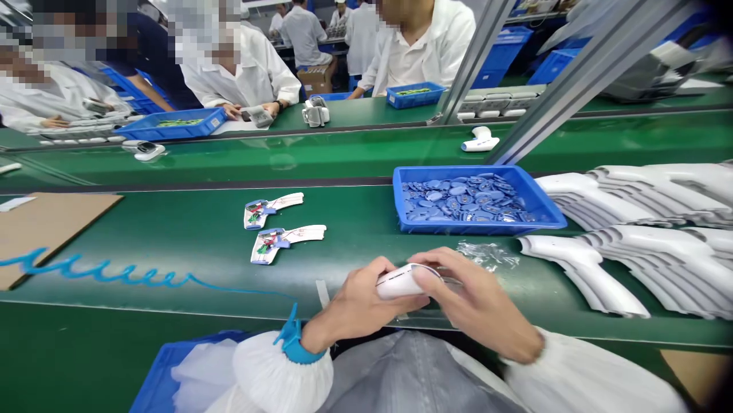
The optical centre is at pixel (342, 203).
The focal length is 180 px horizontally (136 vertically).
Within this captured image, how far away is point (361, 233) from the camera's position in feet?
1.209

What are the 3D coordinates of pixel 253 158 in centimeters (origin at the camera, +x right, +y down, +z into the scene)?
(-53.6, -36.2, 107.9)

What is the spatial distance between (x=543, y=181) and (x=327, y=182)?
0.449m

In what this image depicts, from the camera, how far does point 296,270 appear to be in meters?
0.328

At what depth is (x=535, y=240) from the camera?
0.972 ft

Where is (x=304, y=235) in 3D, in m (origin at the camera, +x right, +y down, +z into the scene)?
(-0.077, 0.085, 0.365)

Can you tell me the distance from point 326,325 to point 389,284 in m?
0.094

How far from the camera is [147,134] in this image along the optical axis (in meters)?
0.708

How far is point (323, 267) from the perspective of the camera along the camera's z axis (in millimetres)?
326

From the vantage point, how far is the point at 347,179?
0.497 m

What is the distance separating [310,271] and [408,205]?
0.868ft

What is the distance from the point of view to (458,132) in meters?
0.605

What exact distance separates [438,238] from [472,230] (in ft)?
0.200

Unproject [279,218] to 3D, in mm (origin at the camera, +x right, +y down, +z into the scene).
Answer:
(-145, 46, 413)

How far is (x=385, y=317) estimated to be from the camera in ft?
0.664

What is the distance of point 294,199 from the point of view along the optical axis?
440 millimetres

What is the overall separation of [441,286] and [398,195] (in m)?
0.211
